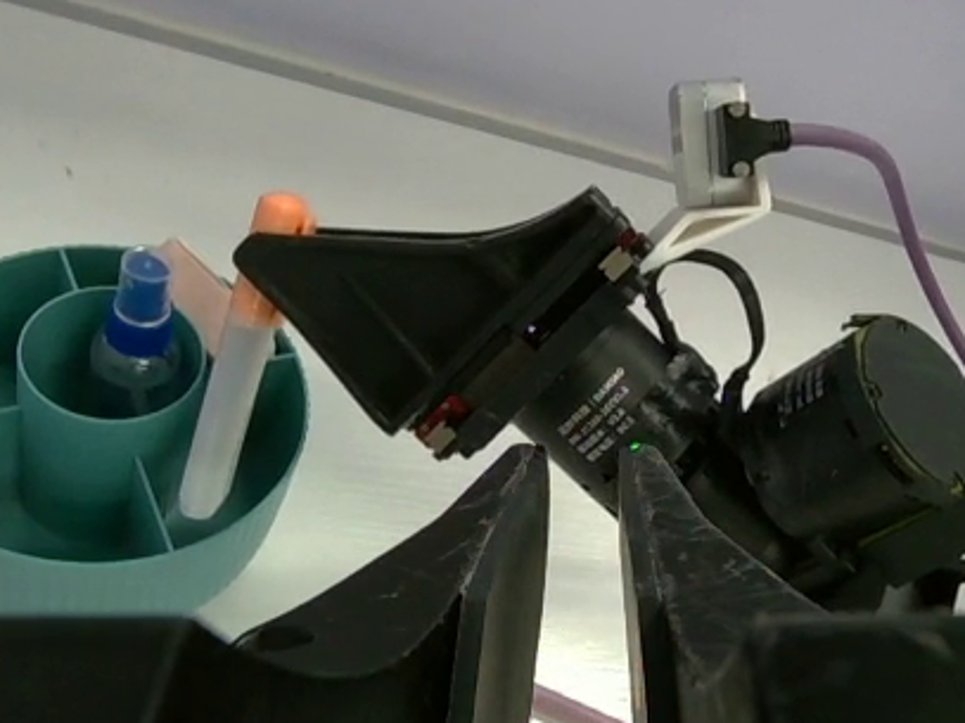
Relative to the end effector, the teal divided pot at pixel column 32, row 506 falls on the left.
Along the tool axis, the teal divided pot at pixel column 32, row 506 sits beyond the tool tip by 10.1 centimetres.
